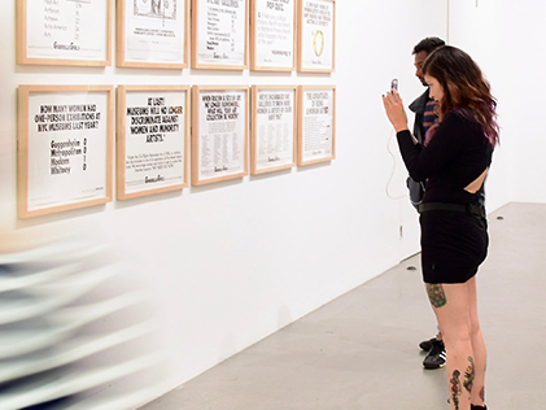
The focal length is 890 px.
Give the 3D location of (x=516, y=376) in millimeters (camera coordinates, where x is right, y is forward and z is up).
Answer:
(1138, 4254, -801)

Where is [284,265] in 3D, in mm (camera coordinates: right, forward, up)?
(63, 4968, -334)

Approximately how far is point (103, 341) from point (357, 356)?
366cm

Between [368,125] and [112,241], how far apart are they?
3.15m

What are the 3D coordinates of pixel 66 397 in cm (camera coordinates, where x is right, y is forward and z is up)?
(-21, 92, -20)

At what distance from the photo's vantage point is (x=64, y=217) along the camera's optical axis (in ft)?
10.7

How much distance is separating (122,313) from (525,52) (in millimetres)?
10801

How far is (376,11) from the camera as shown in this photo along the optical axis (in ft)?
20.7

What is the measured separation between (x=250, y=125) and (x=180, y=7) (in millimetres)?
867

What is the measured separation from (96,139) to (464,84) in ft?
4.52

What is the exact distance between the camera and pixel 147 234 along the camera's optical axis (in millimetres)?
3723

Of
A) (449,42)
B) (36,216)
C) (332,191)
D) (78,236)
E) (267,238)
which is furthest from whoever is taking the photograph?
(449,42)

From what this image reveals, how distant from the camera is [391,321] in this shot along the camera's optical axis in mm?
5202

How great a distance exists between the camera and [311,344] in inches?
185

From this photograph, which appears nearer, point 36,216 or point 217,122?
point 36,216

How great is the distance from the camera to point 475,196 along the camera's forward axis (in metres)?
3.19

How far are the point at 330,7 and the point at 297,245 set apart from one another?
1.49m

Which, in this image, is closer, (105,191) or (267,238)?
(105,191)

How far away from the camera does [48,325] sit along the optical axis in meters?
0.91

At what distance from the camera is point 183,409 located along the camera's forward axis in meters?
3.66

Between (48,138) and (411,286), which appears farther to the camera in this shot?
(411,286)

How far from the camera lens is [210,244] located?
4186 mm

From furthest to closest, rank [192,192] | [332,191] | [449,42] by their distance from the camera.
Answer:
[449,42] > [332,191] > [192,192]
